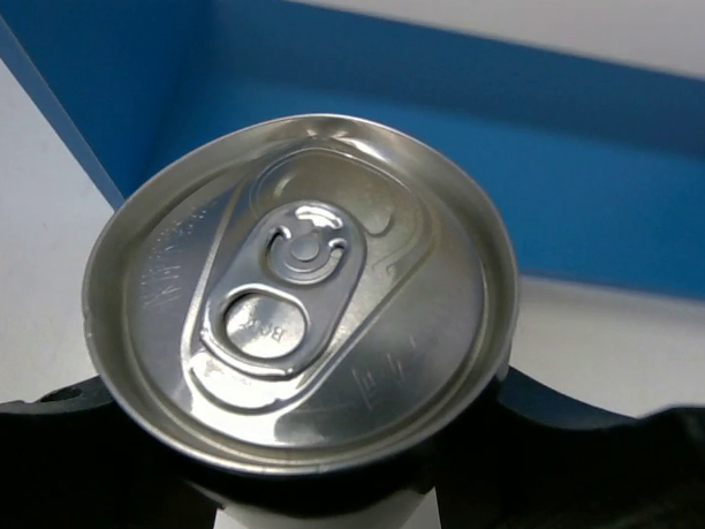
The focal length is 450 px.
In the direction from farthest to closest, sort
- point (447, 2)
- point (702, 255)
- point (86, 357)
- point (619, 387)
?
point (447, 2), point (702, 255), point (619, 387), point (86, 357)

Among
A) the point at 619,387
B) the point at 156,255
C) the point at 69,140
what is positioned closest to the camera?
the point at 156,255

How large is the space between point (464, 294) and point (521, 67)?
0.33m

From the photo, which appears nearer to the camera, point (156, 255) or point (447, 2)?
point (156, 255)

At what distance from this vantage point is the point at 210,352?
0.08 meters

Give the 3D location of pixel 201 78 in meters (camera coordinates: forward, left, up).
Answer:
(0.305, 0.103, 0.127)

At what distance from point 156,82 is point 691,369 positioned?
0.37m

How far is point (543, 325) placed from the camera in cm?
27.6

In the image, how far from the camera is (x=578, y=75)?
35.4 cm

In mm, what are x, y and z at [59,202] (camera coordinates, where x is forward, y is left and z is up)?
(270, 178, 38)

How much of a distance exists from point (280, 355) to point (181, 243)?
33 millimetres

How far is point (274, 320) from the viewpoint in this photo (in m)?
0.08

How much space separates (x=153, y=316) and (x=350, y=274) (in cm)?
3.7

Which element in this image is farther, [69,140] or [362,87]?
[362,87]

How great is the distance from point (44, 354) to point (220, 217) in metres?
0.21

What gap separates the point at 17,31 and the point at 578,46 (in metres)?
0.39

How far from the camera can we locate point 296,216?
0.290ft

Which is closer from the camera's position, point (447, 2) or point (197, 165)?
point (197, 165)

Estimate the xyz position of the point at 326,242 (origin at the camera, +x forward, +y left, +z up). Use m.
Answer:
(0.085, 0.005, 0.004)

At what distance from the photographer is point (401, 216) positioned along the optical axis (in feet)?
0.29

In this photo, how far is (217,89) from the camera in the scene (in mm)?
303

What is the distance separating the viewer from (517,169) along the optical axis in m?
0.31

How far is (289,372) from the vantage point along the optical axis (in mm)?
73
